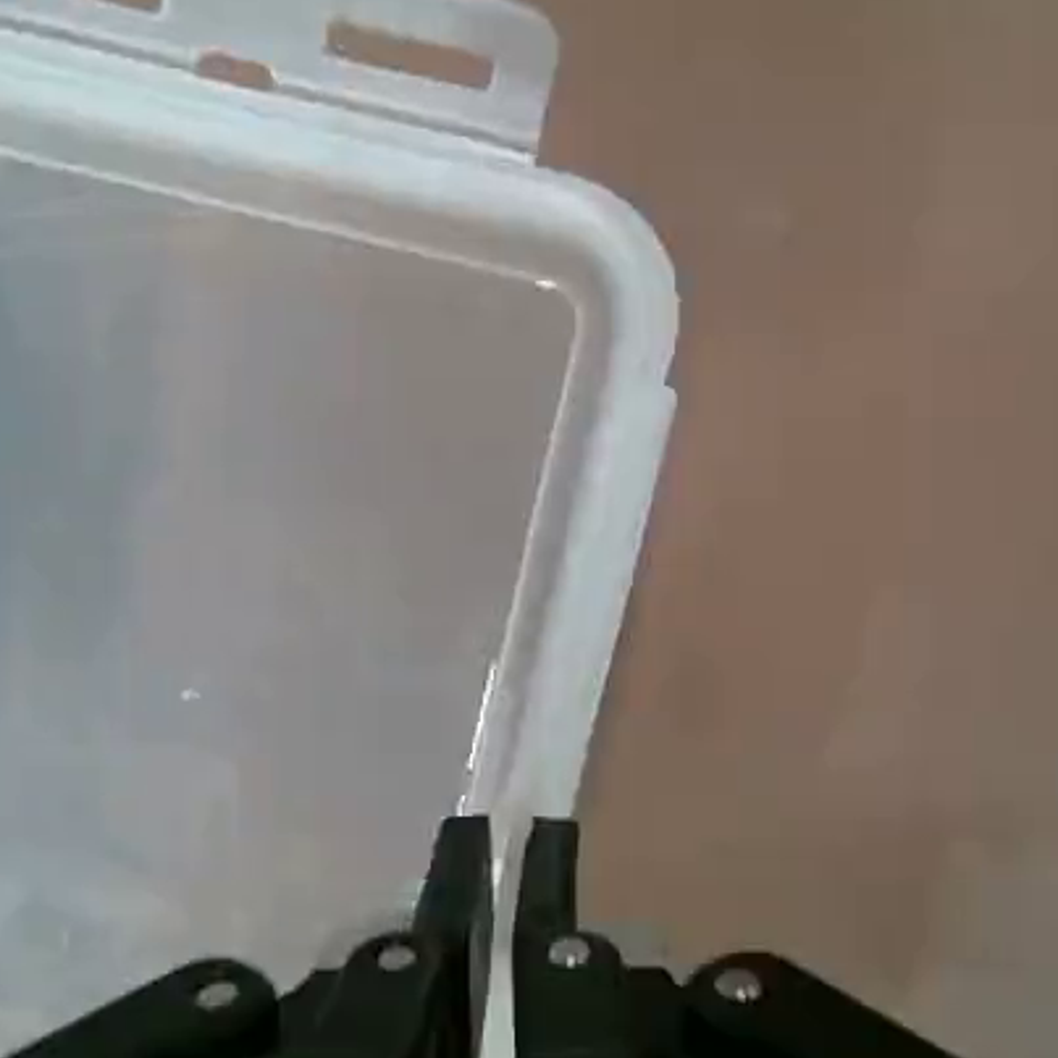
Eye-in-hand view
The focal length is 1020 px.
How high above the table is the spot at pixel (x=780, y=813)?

0.0 cm

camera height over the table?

30.2 cm

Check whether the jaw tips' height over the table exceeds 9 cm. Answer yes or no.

Yes

